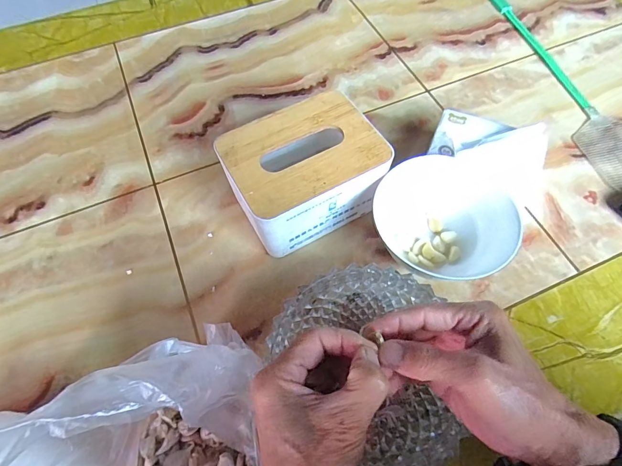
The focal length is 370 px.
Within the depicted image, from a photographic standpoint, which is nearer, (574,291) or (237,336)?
(237,336)

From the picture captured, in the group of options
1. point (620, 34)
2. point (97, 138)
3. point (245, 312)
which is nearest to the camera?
point (245, 312)

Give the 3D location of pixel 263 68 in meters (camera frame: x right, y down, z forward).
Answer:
(-0.073, -0.253, 0.571)

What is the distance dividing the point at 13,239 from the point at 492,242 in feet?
1.79

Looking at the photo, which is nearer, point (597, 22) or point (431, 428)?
point (431, 428)

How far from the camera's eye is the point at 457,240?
0.40m

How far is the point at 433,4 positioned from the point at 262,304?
1.982 feet

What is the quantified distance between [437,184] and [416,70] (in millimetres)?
253

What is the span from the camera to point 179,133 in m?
0.52

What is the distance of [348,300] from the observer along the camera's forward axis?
15.03 inches

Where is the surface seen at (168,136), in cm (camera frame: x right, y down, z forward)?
(-19.8, -13.4, 51.4)

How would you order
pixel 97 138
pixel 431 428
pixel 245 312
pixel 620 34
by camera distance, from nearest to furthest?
pixel 431 428 < pixel 245 312 < pixel 97 138 < pixel 620 34

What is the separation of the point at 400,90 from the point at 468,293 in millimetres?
318

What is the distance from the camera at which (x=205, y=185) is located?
0.47 m

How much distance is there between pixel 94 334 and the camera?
0.38 meters

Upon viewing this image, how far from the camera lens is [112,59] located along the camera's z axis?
0.60 m

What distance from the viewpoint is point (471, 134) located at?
411 mm

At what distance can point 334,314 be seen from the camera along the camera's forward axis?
37.7 centimetres

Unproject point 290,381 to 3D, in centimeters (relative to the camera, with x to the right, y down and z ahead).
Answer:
(-1.3, 9.5, 23.7)

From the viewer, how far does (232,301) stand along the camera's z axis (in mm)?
398

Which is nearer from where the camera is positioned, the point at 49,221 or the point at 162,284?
the point at 162,284

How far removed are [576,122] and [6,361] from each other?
29.15 inches

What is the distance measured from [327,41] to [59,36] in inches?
18.12
